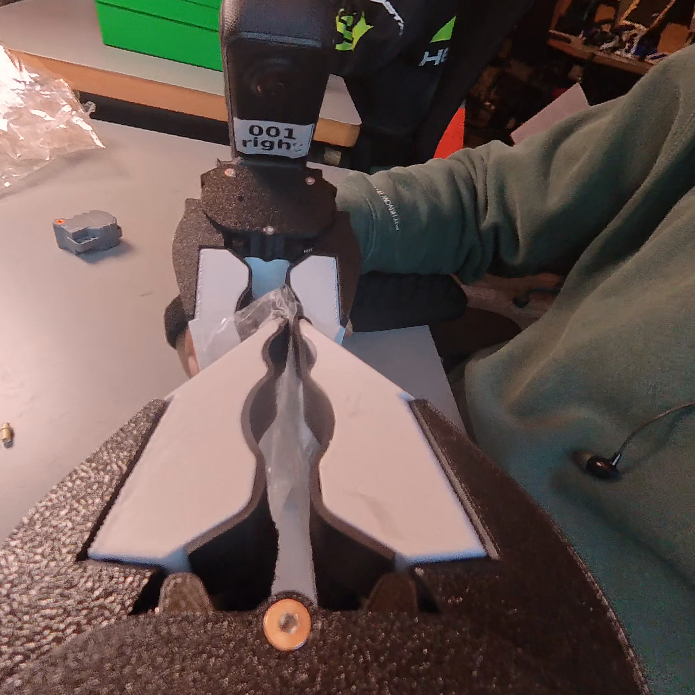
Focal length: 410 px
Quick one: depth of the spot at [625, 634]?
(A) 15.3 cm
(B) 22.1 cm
(B) 22.1 cm
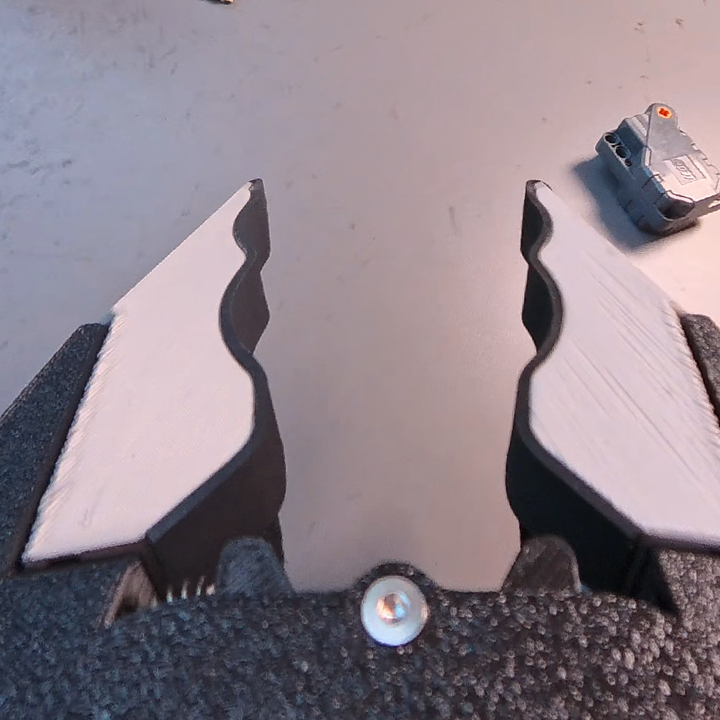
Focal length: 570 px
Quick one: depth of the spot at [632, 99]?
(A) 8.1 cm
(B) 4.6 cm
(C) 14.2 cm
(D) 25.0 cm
(D) 25.0 cm
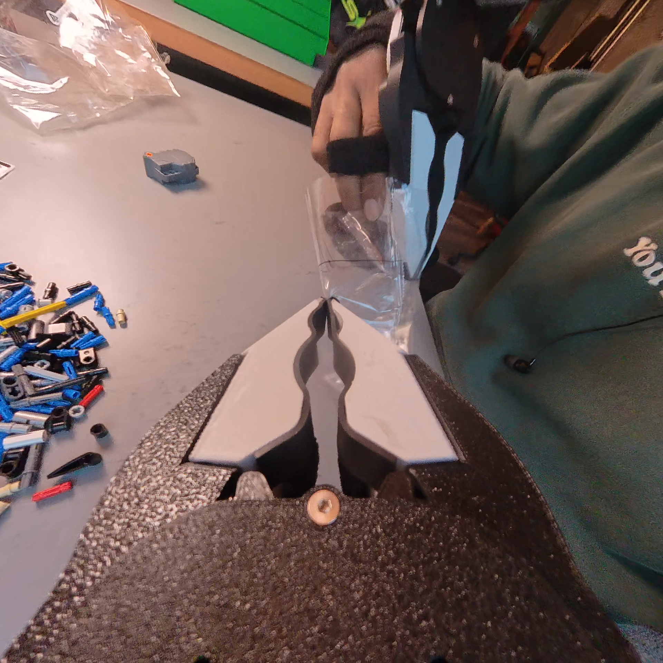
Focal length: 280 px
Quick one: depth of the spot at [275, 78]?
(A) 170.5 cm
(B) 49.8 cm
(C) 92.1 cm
(B) 49.8 cm
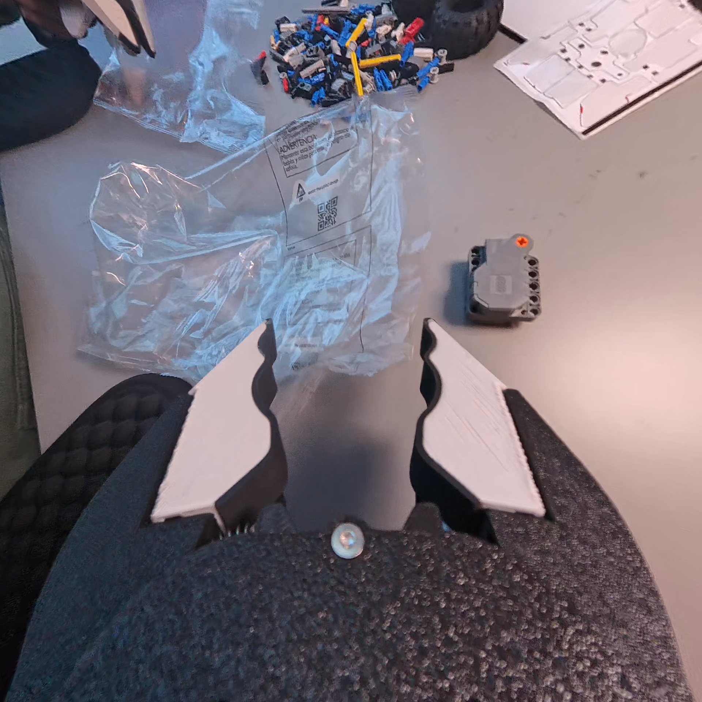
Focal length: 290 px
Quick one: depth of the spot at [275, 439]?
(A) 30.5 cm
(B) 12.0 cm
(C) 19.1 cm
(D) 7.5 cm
(D) 7.5 cm
